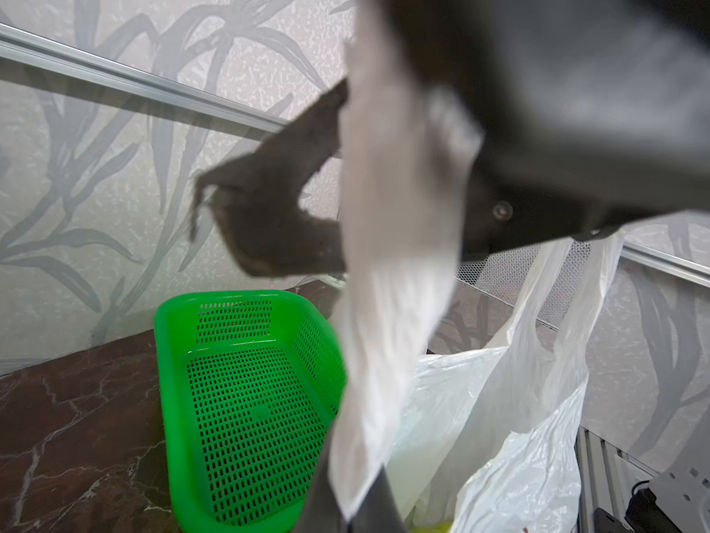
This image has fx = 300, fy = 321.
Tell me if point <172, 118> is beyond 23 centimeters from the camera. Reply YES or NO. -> YES.
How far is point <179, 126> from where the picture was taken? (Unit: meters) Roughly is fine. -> Approx. 0.49 meters.
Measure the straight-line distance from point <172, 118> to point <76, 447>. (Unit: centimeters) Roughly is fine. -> Approx. 44 centimeters.
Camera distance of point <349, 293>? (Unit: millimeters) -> Approx. 74 millimeters.
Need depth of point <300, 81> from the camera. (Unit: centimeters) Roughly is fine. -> Approx. 63 centimeters.
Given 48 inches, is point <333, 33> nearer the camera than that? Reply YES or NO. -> YES.
